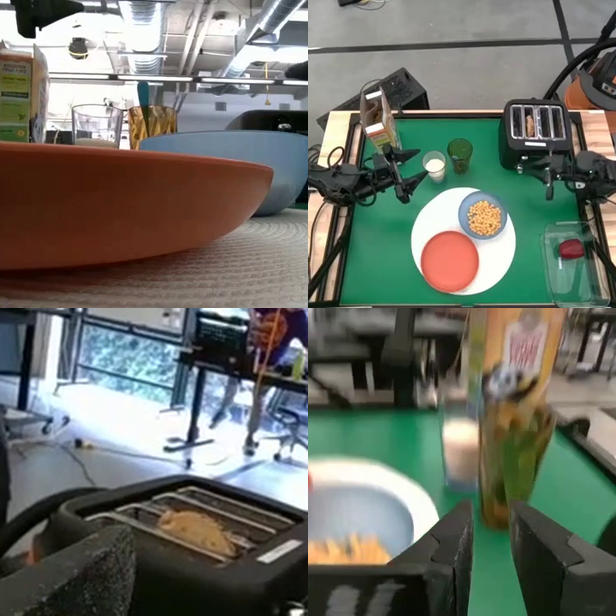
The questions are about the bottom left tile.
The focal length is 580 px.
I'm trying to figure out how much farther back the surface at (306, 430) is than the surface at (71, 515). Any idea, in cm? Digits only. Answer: 395.7
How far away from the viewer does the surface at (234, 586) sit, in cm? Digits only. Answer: 43.7
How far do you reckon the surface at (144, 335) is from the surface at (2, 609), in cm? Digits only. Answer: 505.9
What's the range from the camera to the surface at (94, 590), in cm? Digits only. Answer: 9.3
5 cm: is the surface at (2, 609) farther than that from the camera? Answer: yes
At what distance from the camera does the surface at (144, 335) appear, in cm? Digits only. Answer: 501.5
